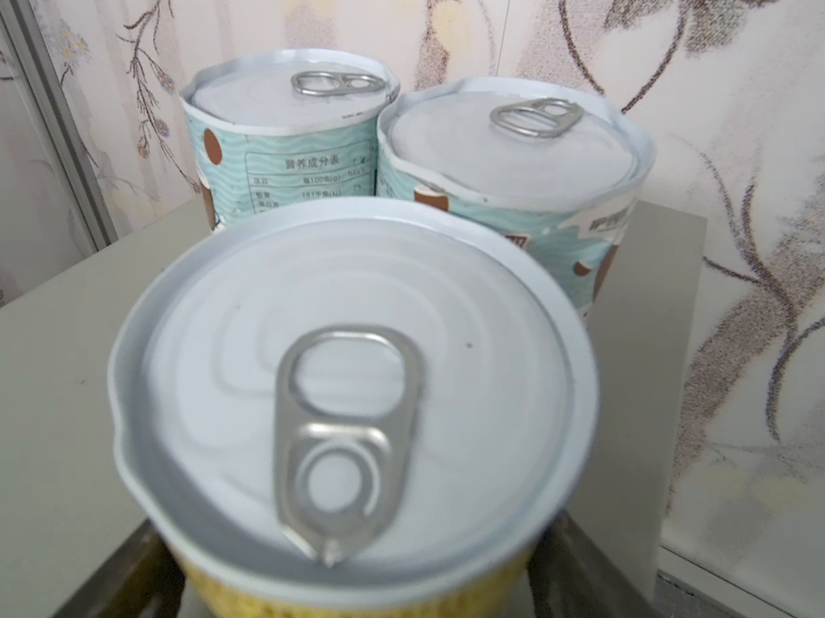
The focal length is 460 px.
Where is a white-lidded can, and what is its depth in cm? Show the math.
Pixel: (511, 152)
Opposite edges: (403, 96), (625, 224)
Size in pixels = √((625 - 403)² + (224 - 96)²) = 256 px
Actual size ≈ 7.6 cm
Distance = focal length · actual size / size in pixels = 460 · 7.6 / 256 = 13.7 cm
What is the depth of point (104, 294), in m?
0.175
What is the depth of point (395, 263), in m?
0.090
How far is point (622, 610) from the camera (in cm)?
6.8
